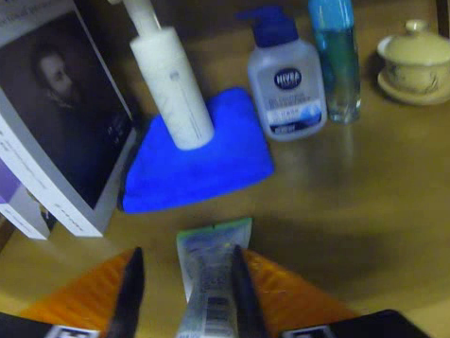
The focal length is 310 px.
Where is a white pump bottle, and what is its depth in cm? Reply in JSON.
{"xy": [167, 77], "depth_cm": 25.4}
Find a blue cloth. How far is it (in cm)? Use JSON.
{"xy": [201, 161], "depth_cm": 26.1}
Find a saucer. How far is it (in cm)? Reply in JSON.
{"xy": [434, 97], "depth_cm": 22.7}
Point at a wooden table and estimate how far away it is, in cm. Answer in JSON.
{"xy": [415, 205], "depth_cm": 17.3}
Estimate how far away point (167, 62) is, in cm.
24.9
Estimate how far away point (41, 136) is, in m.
0.208
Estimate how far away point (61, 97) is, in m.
0.239
